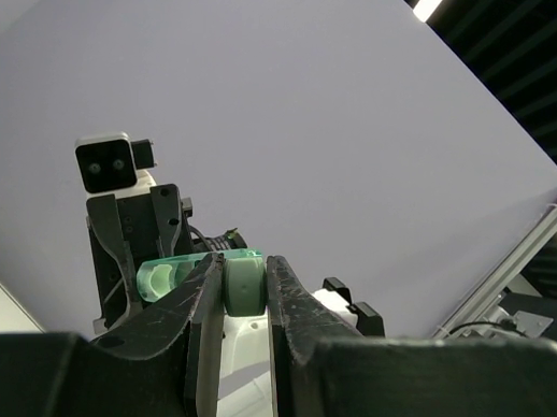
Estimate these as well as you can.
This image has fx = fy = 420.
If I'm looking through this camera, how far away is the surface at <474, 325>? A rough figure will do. 0.82 m
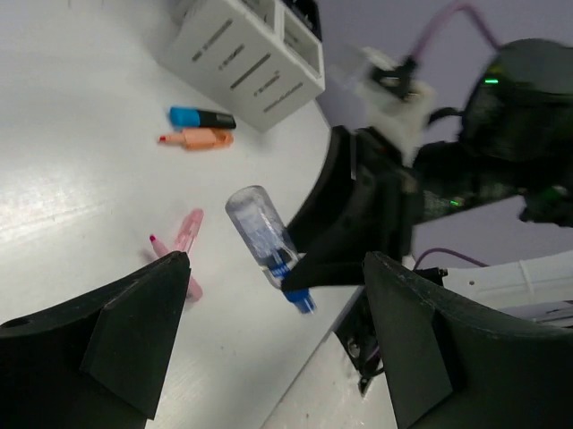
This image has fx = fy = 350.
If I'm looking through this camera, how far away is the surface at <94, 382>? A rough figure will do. 0.08 m
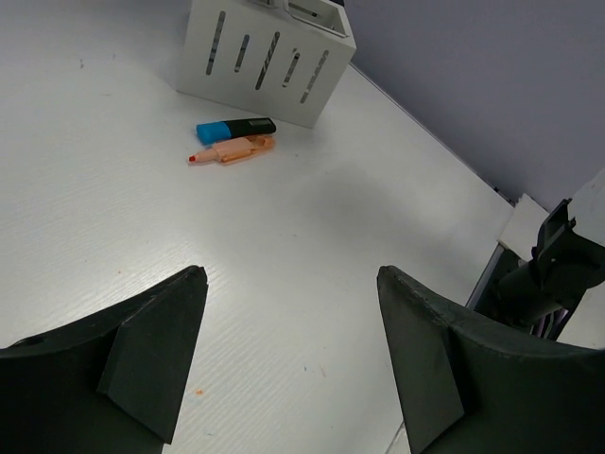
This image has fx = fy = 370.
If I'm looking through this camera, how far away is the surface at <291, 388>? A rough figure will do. 0.30 m
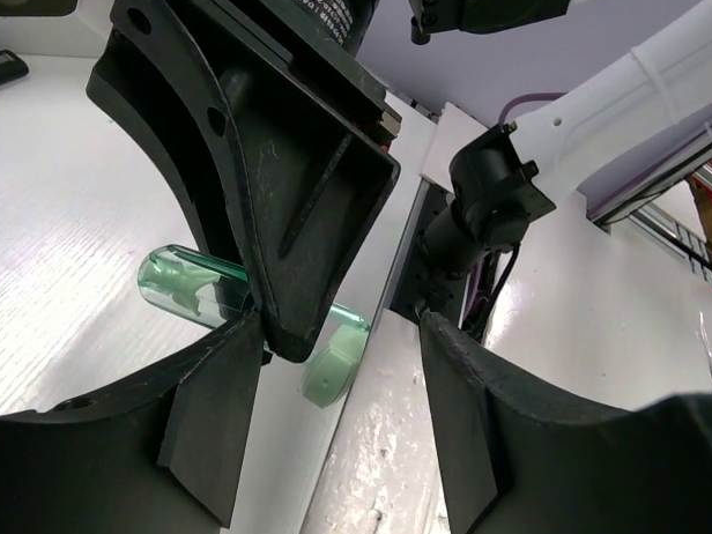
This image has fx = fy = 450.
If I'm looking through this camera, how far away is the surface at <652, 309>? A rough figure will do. 0.64 m
